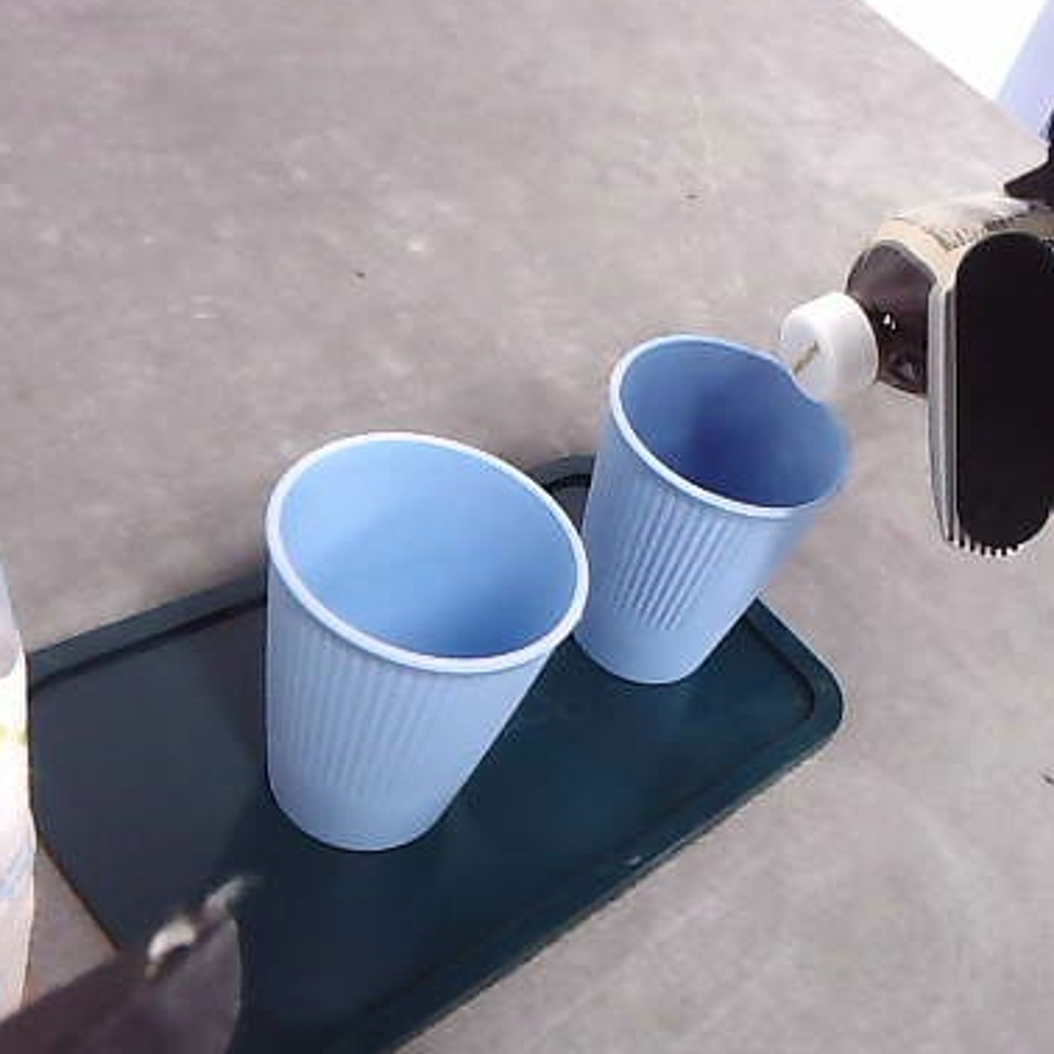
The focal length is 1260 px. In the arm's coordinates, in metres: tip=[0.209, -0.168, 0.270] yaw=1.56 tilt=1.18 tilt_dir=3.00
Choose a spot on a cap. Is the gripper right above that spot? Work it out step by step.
Cap: pixel (826, 349)
Going straight down, the gripper lands: below the image
Gap right in the image ~ 0.064 m
Gap up in the image ~ 0.266 m
Image right, in the arm's axes = (cos(yaw), sin(yaw)) = (cos(1.56), sin(1.56)) = (0.011, 1.000)
Image up, in the arm's axes = (-sin(yaw), cos(yaw)) = (-1.000, 0.011)
Move = gap right * image right + gap up * image up = 0.064 * (0.011, 1.000) + 0.266 * (-1.000, 0.011) = (-0.265, 0.067) m
New position = tip + move = (0.209, -0.168) + (-0.265, 0.067) = (-0.056, -0.101) m
Distance to move = sqrt((-0.265)**2 + 0.067**2) = 0.273 m
Lined up (within 0.02 m)? 0.273 >= 0.02, so no
